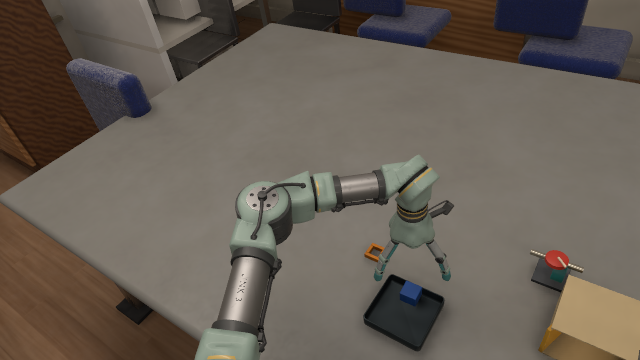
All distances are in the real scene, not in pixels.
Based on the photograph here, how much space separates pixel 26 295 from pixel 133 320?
0.646 metres

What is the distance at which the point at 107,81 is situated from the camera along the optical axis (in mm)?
1767

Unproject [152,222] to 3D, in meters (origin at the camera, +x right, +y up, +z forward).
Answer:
(-0.511, -0.130, 1.345)

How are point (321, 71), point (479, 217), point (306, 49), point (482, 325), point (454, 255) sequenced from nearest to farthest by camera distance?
point (482, 325), point (454, 255), point (479, 217), point (321, 71), point (306, 49)

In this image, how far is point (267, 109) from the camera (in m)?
1.749

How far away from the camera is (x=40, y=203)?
4.858ft

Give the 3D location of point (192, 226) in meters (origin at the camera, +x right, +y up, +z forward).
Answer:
(-0.379, -0.138, 1.311)

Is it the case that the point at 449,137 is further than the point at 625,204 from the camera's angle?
Yes

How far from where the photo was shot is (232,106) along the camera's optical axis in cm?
179.9

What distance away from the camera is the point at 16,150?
2.664m

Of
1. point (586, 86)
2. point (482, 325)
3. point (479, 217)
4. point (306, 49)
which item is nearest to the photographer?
point (482, 325)

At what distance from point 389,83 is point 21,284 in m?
2.038

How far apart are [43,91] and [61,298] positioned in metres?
1.245

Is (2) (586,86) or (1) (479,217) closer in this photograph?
(1) (479,217)

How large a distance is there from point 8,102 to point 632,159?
2.913 meters

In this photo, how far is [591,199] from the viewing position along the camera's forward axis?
47.30 inches

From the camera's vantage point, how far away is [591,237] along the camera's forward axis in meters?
1.109

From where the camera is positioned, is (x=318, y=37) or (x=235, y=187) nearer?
(x=235, y=187)

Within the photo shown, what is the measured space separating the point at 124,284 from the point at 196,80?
1.104 m

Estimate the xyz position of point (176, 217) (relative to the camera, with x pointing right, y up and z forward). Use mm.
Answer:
(-439, -115, 1349)

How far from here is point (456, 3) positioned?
315.1 centimetres

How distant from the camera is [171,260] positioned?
122.2 centimetres

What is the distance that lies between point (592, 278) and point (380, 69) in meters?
1.165
